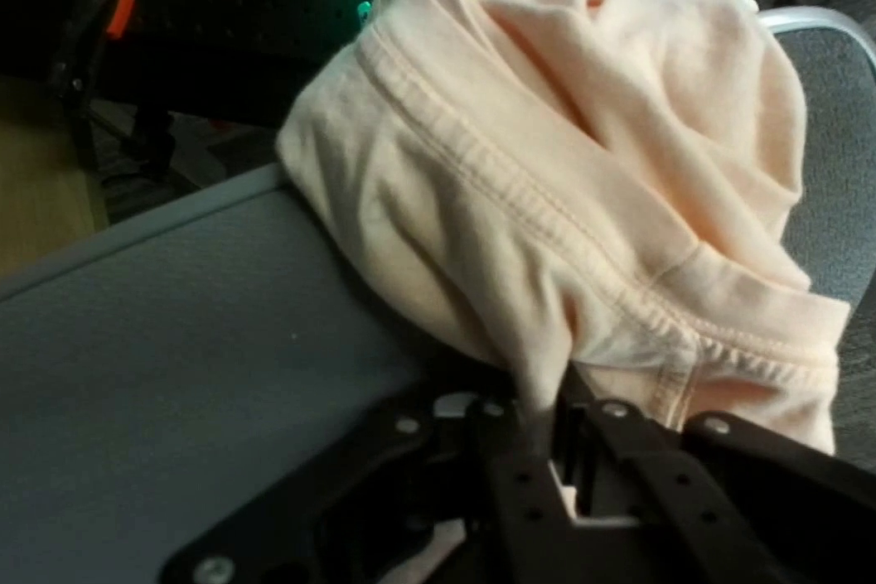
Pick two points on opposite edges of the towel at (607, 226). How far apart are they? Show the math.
Real size ≈ 11.4 cm
Edge pixels: (325, 226), (784, 226)
Apparent size = 784 − 325 = 459 px
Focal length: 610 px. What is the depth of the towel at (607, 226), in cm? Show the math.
Distance = focal length × real size / apparent size = 610 × 11.4 / 459 = 15.2 cm
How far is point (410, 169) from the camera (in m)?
0.14
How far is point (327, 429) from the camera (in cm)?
18.5
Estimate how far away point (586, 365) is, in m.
0.14
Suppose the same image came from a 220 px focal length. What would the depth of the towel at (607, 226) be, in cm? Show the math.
Distance = focal length × real size / apparent size = 220 × 11.4 / 459 = 5.5 cm
